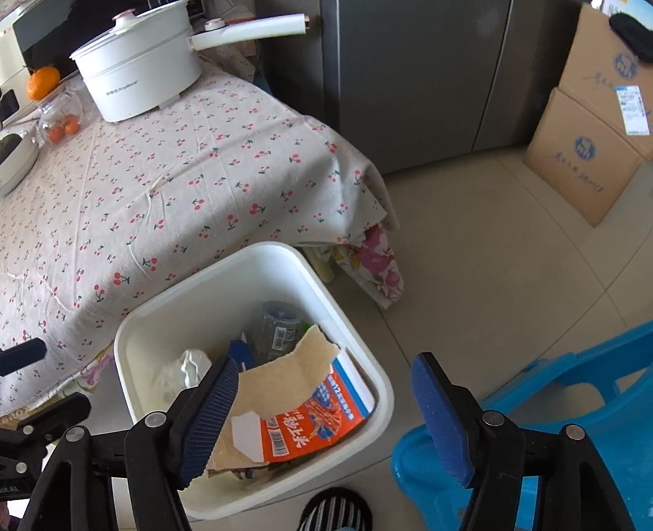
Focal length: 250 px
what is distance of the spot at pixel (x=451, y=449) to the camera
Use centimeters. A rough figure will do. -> 7 cm.
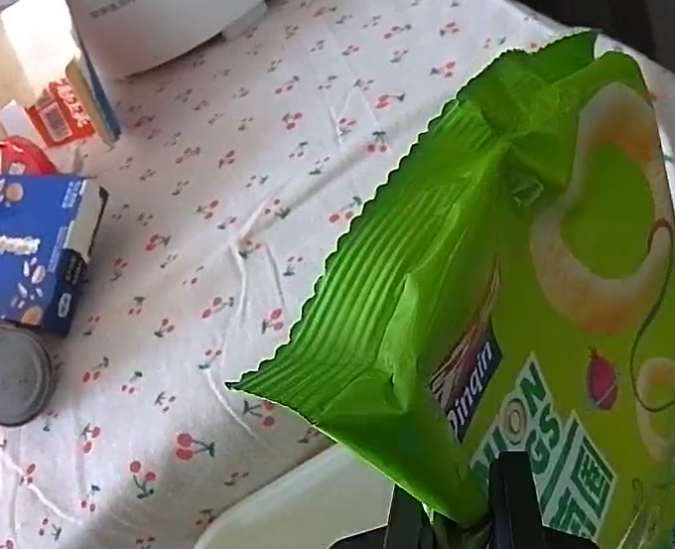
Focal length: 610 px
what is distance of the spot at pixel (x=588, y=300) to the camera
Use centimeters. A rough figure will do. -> 13 cm.
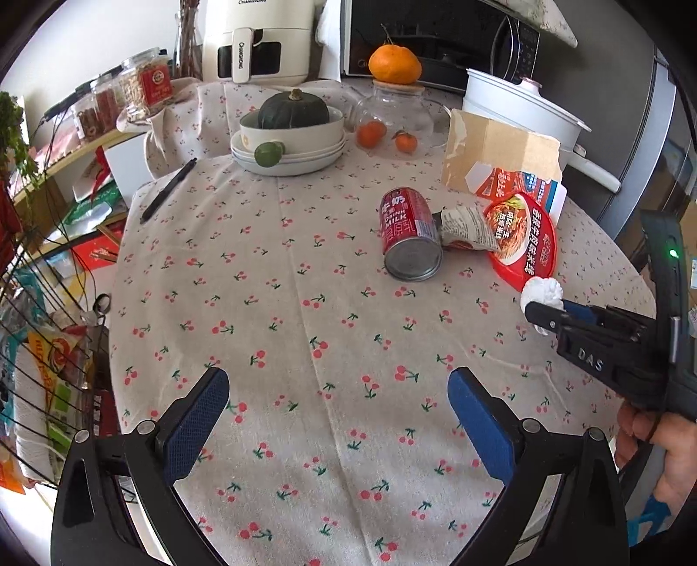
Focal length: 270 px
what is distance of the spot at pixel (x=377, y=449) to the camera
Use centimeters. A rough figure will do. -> 15 cm.
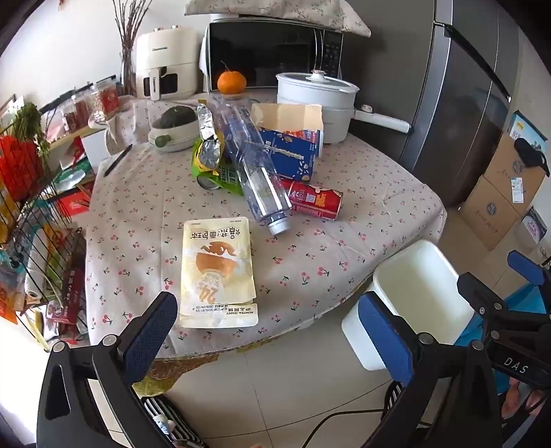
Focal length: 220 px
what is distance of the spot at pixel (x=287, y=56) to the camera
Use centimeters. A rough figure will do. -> 55 cm.
